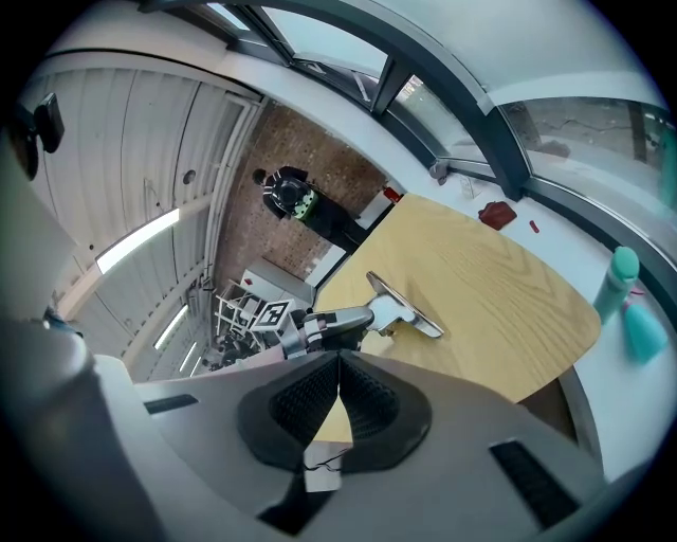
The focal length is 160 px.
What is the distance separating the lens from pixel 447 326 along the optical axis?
190 millimetres

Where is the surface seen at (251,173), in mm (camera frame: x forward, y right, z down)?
(2292, -1504, -1690)

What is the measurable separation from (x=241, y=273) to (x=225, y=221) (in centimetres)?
135.5

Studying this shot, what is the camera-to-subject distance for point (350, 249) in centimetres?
194.2

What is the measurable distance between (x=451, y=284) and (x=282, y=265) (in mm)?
3507

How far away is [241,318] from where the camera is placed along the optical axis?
3827 mm

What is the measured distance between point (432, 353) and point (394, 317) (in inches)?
3.13

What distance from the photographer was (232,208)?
2.675 metres

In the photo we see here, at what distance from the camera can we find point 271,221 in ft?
9.324

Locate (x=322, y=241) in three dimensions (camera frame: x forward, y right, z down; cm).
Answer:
(304.7, -32.0, -56.8)

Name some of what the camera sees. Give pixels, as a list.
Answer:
- teal bottle (619,275)

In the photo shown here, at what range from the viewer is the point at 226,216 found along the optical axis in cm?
278.4

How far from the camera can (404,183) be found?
1289mm

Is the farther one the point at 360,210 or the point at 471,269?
the point at 360,210

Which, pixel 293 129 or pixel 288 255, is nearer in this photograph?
pixel 293 129

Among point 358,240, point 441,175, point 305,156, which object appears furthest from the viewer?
point 305,156

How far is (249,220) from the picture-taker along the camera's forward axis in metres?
2.841

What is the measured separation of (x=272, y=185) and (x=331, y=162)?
1256 millimetres
